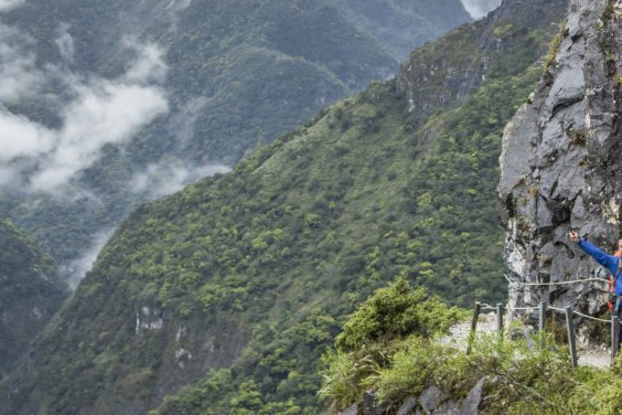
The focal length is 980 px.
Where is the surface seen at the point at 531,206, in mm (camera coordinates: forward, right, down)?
(18961, 4283, -12)

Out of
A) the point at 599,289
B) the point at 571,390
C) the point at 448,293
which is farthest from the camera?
the point at 448,293

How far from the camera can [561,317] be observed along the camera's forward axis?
17669 mm

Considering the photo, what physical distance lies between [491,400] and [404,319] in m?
5.02

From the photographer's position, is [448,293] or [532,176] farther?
[448,293]

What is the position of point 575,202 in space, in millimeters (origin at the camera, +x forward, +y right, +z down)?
(17361, 4713, -88)

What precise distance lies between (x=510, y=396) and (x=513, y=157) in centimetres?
893

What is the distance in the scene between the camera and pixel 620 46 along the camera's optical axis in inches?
658

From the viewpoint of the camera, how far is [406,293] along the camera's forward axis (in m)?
19.2

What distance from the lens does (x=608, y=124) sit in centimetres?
1678

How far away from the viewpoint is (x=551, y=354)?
43.7 ft

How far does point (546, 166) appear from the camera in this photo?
1836cm

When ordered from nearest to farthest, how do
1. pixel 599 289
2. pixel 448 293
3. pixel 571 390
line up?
pixel 571 390
pixel 599 289
pixel 448 293

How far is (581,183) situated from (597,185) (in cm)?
41

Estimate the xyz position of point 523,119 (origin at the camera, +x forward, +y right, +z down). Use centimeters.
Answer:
(2175, 476, -196)

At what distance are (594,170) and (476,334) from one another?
3604 millimetres

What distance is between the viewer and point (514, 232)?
67.4 feet

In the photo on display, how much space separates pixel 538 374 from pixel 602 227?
433cm

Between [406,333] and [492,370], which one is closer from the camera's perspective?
[492,370]

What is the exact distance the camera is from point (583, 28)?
62.2 feet

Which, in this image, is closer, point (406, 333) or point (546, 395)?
point (546, 395)

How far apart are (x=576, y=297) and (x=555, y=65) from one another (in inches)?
205

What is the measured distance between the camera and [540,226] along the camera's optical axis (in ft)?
60.3
